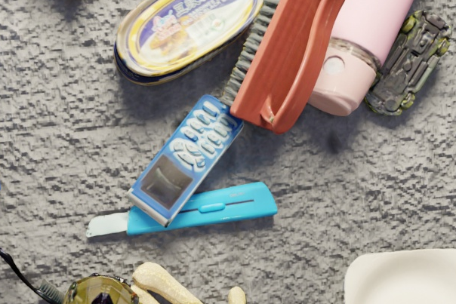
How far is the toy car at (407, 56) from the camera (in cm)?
67.0
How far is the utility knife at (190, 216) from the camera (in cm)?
65.3
